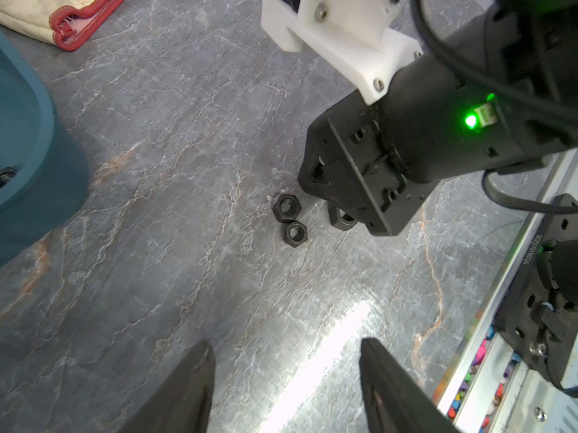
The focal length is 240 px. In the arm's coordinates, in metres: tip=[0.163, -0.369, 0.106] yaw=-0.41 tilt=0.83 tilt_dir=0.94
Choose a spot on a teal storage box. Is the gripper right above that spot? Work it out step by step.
Teal storage box: pixel (10, 123)
Where the gripper would land: (255, 328)
Offset right in the picture ≈ -0.185 m
Offset up in the picture ≈ 0.134 m
Picture right, in the arm's axes = (cos(yaw), sin(yaw)) = (cos(-0.41), sin(-0.41)) = (0.917, -0.399)
Picture up, in the arm's axes = (-sin(yaw), cos(yaw)) = (0.399, 0.917)
Move = offset right × picture right + offset up × picture up = -0.185 × (0.917, -0.399) + 0.134 × (0.399, 0.917) = (-0.116, 0.197) m
Goal = tip + move = (0.163, -0.369) + (-0.116, 0.197) = (0.047, -0.172) m
Distance to move = √((-0.116)² + 0.197²) = 0.229 m
Lined up (within 0.02 m)? 0.229 ≥ 0.02, so no
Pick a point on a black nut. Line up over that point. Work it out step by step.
Black nut: pixel (287, 206)
Where the gripper would land: (255, 328)
Offset right in the picture ≈ 0.022 m
Offset up in the picture ≈ 0.089 m
Picture right, in the arm's axes = (cos(yaw), sin(yaw)) = (cos(-0.41), sin(-0.41)) = (0.917, -0.399)
Picture up, in the arm's axes = (-sin(yaw), cos(yaw)) = (0.399, 0.917)
Move = offset right × picture right + offset up × picture up = 0.022 × (0.917, -0.399) + 0.089 × (0.399, 0.917) = (0.056, 0.073) m
Goal = tip + move = (0.163, -0.369) + (0.056, 0.073) = (0.219, -0.296) m
Distance to move = √(0.056² + 0.073²) = 0.092 m
Lined up to begin with (within 0.02 m)? 0.092 ≥ 0.02, so no
